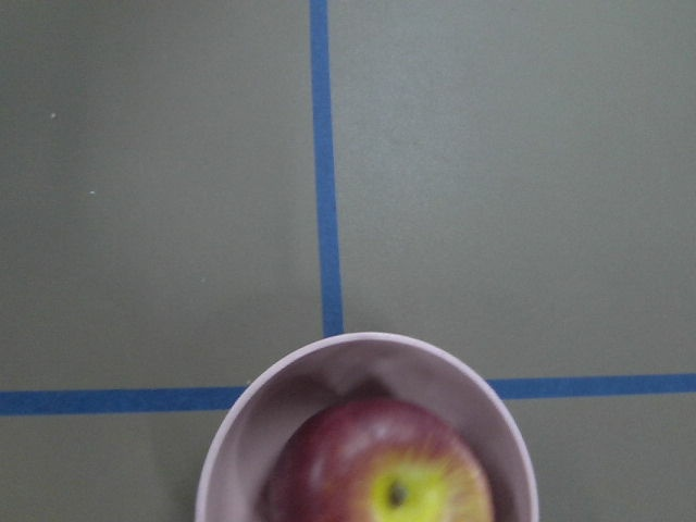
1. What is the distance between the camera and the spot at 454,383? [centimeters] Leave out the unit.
20.2
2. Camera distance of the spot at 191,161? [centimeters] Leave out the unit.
24.5
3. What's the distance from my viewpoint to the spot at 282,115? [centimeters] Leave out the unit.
25.9
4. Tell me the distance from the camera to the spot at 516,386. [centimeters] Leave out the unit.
24.5
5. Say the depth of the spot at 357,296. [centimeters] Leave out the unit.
24.3
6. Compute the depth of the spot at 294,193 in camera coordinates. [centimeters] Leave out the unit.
25.0
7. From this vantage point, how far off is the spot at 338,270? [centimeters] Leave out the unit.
24.4
